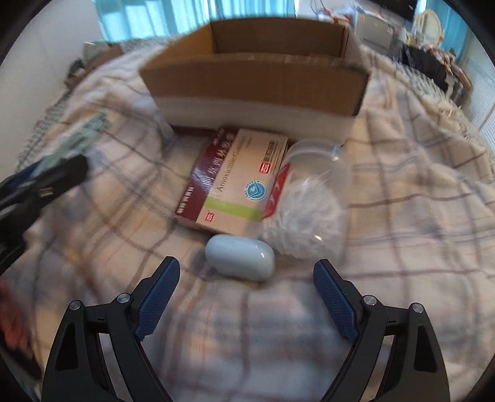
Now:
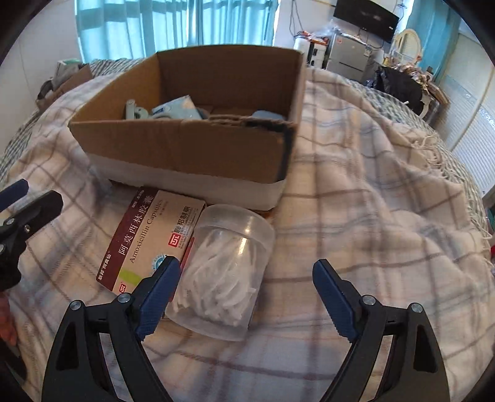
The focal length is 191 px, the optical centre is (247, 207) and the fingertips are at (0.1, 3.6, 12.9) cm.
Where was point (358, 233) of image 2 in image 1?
[410, 169]
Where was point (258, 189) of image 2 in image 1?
[337, 123]
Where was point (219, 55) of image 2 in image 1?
[271, 25]
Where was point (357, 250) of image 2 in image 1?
[411, 183]
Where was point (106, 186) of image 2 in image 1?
[168, 134]
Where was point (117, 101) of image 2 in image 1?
[178, 58]
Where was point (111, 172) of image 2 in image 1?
[184, 115]
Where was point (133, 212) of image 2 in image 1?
[215, 147]
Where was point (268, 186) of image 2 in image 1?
[345, 121]
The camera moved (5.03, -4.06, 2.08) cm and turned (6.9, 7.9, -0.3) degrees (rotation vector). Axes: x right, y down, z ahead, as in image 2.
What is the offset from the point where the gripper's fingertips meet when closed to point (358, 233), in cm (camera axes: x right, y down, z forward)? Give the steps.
Same point in image 1: (410, 169)
Lens distortion: too large to triangulate
Estimated depth ≈ 14.1 cm
Right of the camera ≈ 9.4 cm
Down from the camera ≈ 2.2 cm
Offset = (right, down, depth) - fingertips = (9.4, 2.2, 14.1) - (0.1, 3.6, 12.9) = (9.3, -1.4, 1.2) cm
Between the fingers? no
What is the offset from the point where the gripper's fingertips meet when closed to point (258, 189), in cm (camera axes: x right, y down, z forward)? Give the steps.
Same point in image 1: (337, 123)
Lens distortion: too large to triangulate
Estimated depth ≈ 13.7 cm
Right of the camera = (x - centre x) · depth / focal length = (258 - 247) · 13.7 / 191 = 0.8 cm
Down from the camera = (y - centre y) · depth / focal length = (189 - 207) · 13.7 / 191 = -1.3 cm
Offset = (right, down, depth) - fingertips = (0.8, -1.3, 13.7) - (0.1, 3.6, 12.9) = (0.7, -4.9, 0.8) cm
Between the fingers? no
